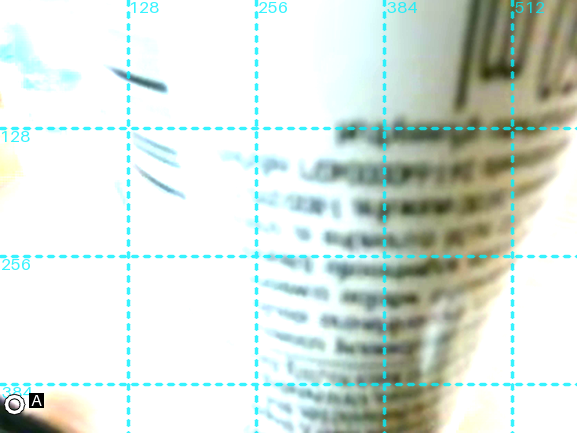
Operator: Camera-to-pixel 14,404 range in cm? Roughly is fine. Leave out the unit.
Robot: 51
